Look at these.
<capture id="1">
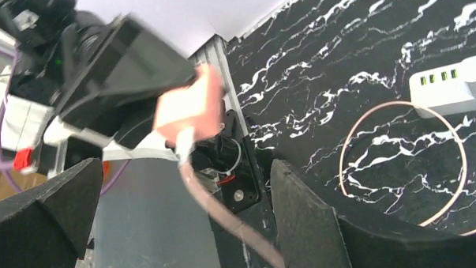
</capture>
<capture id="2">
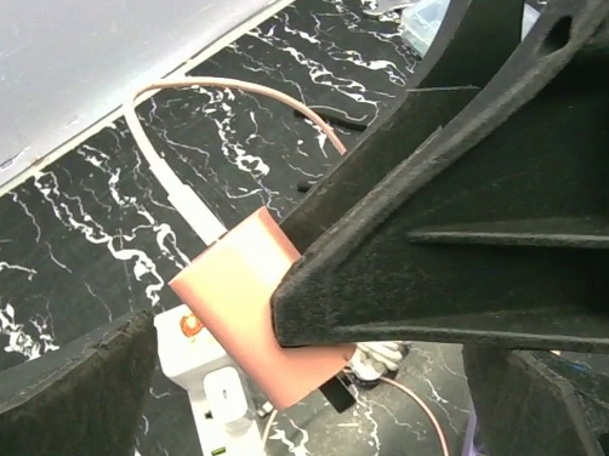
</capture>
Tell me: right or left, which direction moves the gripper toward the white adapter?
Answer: Left.
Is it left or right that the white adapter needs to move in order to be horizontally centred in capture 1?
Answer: Left.
